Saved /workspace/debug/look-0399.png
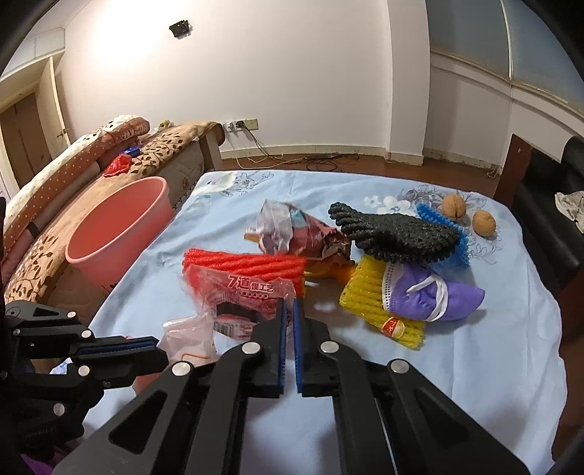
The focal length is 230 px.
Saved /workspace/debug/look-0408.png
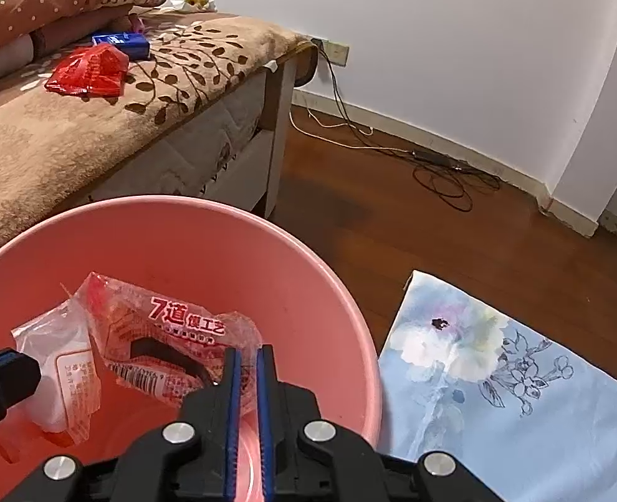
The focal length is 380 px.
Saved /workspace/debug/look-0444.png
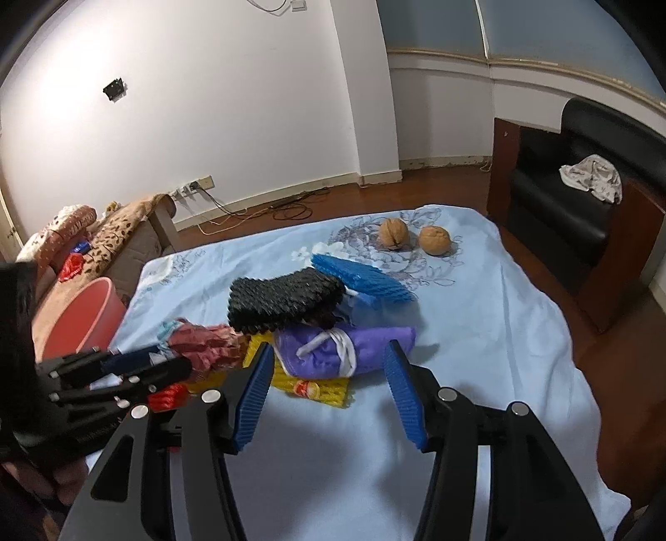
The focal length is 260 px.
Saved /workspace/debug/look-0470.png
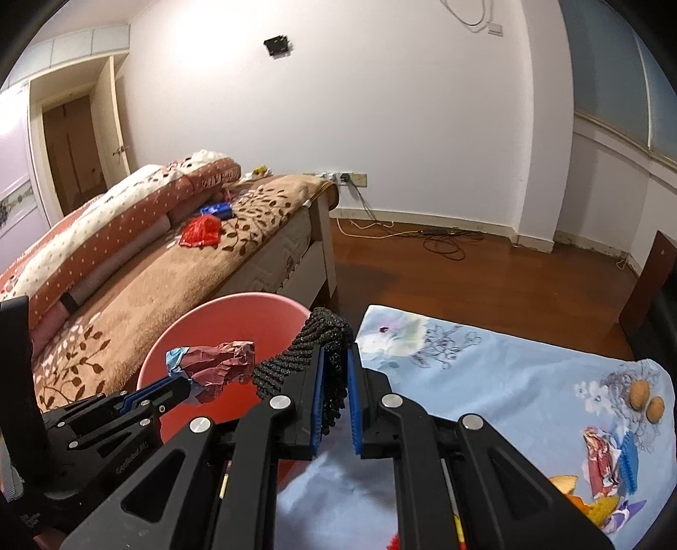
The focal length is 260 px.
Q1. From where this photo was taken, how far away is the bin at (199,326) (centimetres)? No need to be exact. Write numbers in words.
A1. Thirty-one centimetres

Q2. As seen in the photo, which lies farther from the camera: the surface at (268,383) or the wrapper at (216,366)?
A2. The wrapper at (216,366)

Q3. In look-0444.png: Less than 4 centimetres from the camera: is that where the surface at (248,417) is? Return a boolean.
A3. False

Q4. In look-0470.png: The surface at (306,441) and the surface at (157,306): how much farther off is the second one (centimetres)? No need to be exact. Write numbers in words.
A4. Twenty-nine centimetres

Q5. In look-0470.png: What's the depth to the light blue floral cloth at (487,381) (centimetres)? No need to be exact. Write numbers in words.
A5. Twenty-three centimetres

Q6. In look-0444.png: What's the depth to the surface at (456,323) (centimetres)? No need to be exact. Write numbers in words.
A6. Twenty-one centimetres

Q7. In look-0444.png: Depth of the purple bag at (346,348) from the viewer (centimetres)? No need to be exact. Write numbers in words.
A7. Seventeen centimetres

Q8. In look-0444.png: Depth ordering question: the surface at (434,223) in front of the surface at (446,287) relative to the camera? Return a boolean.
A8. False

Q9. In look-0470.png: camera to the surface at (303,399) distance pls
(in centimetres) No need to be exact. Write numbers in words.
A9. Eight centimetres

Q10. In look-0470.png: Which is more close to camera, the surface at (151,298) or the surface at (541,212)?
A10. The surface at (151,298)

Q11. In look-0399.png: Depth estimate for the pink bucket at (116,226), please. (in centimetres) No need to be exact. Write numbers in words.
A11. Thirty-seven centimetres

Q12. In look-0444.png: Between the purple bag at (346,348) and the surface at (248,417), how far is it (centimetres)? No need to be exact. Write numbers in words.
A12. Ten centimetres

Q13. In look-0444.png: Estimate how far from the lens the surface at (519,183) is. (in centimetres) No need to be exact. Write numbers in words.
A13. Eighty-one centimetres

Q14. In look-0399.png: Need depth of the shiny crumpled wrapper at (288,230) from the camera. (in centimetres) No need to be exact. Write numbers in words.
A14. Fifteen centimetres

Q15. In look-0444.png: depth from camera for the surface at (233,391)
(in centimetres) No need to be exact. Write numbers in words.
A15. Eight centimetres

